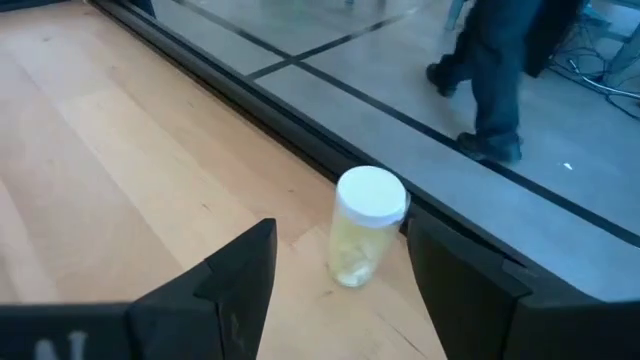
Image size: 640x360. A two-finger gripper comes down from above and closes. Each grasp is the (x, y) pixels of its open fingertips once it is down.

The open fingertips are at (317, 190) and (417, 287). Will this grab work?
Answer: Yes

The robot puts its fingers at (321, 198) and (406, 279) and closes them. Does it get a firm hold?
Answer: Yes

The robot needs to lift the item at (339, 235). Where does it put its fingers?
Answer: [[309, 217], [420, 250]]

